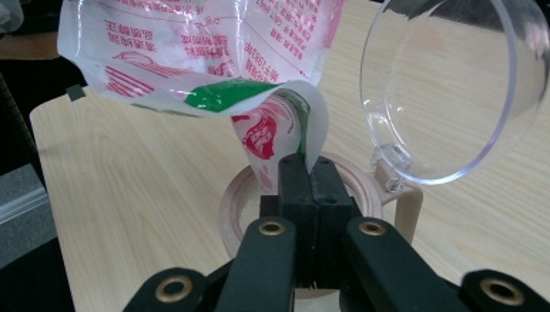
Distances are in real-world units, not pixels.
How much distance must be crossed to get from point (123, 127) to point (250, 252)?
373 millimetres

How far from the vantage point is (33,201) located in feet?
3.815

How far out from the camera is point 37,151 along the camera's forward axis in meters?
0.382

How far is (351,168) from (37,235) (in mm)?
1266

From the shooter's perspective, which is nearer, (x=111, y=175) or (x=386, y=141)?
(x=386, y=141)

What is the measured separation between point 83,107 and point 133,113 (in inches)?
3.44

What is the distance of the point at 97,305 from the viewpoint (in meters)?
0.223

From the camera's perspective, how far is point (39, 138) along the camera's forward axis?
391mm

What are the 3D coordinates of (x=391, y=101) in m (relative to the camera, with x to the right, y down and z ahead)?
(0.059, -0.028, 0.157)

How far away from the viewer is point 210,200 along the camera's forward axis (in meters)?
0.283

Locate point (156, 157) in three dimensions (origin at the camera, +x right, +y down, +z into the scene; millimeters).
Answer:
(-129, 2, 335)

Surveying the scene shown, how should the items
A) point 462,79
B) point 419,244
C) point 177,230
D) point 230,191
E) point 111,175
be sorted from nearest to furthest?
point 462,79 < point 230,191 < point 419,244 < point 177,230 < point 111,175

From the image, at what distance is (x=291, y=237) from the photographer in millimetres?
71

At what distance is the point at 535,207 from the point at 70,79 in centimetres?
117.0

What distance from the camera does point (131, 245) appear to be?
257 mm

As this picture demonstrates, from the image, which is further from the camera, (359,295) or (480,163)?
(480,163)

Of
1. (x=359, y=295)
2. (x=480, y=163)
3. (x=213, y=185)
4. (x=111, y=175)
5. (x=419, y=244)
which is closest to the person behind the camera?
(x=359, y=295)

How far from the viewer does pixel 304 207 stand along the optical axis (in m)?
0.082

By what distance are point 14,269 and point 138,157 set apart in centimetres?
18.7

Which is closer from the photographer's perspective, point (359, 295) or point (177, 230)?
point (359, 295)

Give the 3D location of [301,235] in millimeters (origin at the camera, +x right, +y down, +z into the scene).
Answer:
(7, 21, 83)

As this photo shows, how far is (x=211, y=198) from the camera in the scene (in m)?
0.284
